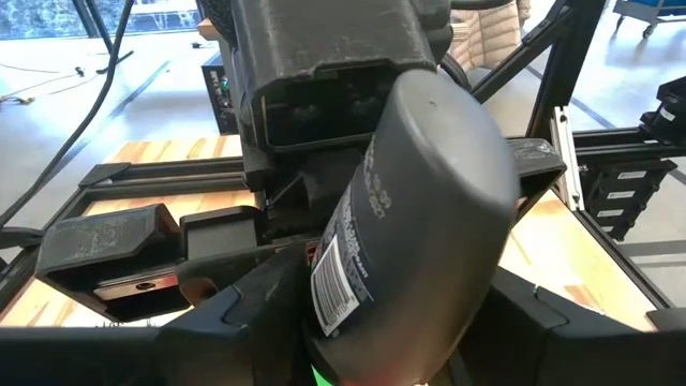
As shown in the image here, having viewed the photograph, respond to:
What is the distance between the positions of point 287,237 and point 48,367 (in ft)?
0.301

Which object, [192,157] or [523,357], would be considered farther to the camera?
[192,157]

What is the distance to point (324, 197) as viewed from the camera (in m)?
0.117

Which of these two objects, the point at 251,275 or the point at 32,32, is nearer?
the point at 251,275

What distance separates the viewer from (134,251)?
0.328 ft

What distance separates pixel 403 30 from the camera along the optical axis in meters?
0.091

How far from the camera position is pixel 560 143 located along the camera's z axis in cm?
50.3

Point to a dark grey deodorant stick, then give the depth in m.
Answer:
(430, 204), 0.056 m

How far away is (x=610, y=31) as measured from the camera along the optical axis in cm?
377.9

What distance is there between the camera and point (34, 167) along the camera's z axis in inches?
89.84

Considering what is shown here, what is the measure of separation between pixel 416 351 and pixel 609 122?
287.8 cm

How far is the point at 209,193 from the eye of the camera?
0.561 metres

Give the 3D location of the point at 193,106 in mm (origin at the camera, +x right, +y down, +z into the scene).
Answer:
(-1291, -763, 2943)

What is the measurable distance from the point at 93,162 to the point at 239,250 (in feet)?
9.043

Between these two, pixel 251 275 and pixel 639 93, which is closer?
pixel 251 275

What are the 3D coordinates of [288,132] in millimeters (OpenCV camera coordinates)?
(-18, -21, 113)

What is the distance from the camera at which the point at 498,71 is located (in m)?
0.471

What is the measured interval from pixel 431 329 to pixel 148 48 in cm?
516.8
